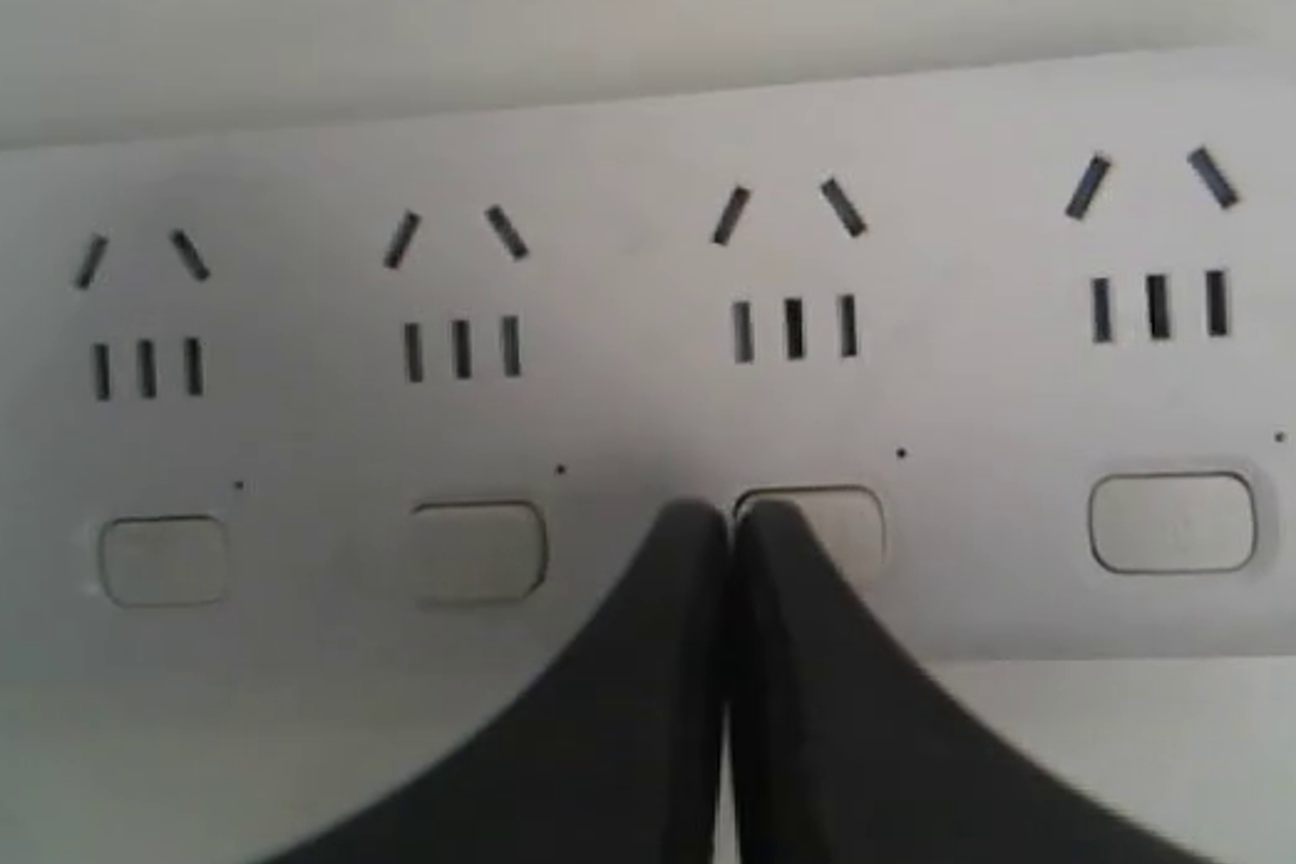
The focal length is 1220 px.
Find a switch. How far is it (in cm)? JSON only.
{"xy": [1153, 522], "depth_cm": 14.1}
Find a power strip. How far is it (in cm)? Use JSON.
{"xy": [1093, 343], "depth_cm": 14.2}
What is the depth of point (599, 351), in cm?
15.1
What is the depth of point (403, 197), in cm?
15.6
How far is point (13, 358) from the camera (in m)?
0.16
